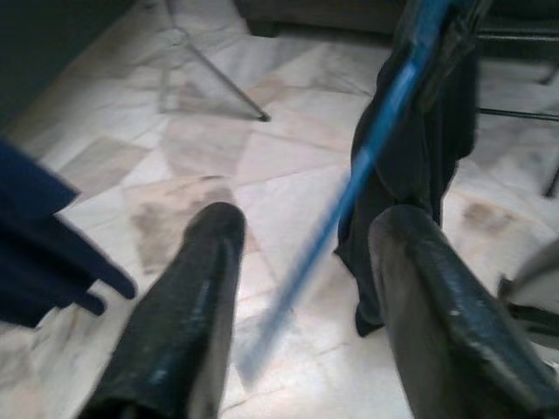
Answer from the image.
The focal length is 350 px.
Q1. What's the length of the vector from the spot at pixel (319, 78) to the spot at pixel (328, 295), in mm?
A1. Around 760 mm, point to point.

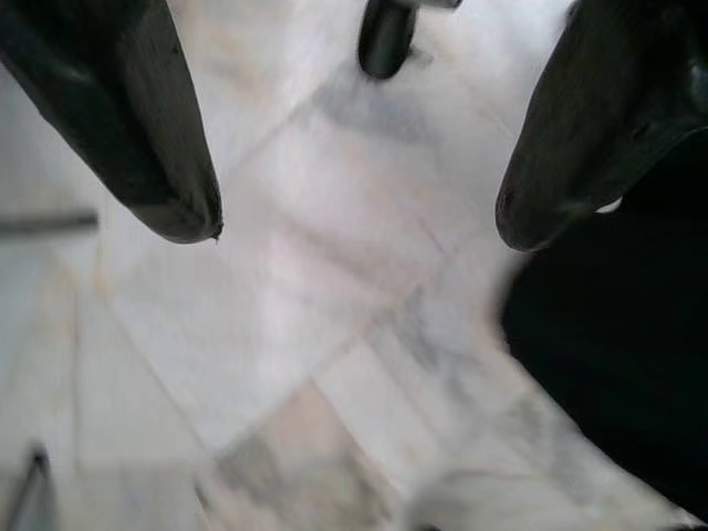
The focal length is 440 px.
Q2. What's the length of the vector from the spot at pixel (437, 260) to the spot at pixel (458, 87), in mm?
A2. Around 250 mm, point to point.

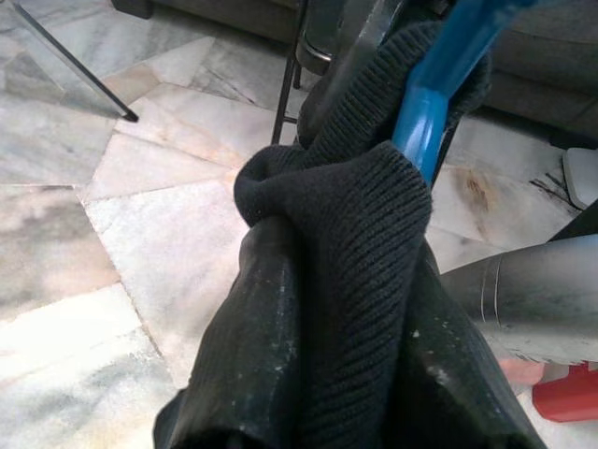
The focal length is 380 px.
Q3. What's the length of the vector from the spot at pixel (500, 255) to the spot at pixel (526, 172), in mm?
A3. Around 985 mm, point to point.

